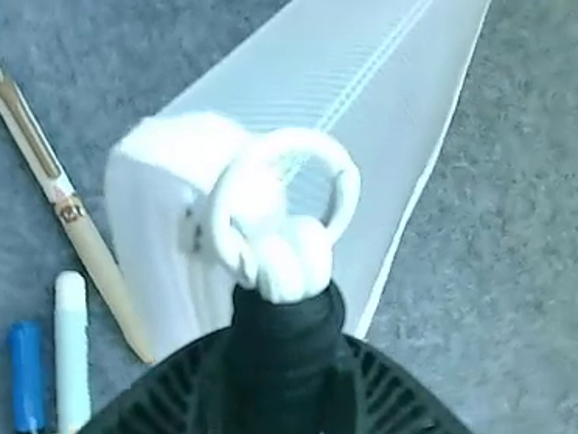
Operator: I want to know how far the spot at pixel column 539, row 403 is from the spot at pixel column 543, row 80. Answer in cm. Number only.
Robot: 15.7
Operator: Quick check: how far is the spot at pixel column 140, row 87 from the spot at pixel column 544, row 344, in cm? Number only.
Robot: 21.9
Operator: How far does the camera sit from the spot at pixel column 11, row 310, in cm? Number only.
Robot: 28.4
